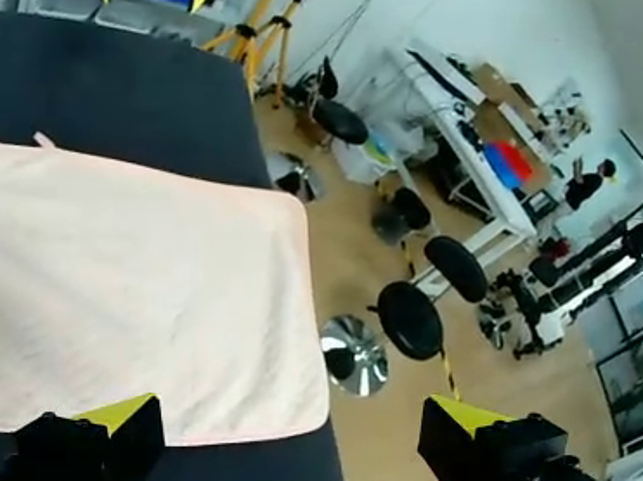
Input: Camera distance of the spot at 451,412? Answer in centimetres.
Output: 8.6 cm from the camera.
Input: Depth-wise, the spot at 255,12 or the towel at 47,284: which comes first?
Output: The towel at 47,284 is nearer the lens.
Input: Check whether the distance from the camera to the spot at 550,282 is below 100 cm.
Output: no
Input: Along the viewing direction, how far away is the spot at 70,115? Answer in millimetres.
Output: Around 412 mm.
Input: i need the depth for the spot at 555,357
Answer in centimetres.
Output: About 258.4 cm.
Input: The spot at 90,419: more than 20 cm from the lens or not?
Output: no
